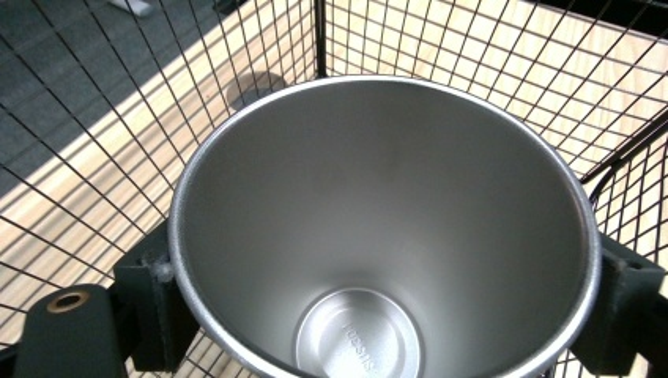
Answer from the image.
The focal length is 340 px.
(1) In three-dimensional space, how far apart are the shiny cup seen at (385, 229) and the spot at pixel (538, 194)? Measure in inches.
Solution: About 2.2 in
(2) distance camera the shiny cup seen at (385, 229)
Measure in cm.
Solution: About 12.2 cm
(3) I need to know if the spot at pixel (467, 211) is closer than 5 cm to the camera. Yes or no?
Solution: No
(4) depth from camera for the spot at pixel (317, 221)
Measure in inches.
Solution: About 4.6 in
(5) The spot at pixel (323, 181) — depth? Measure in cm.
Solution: About 10.9 cm
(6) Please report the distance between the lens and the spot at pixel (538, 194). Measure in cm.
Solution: About 7.5 cm
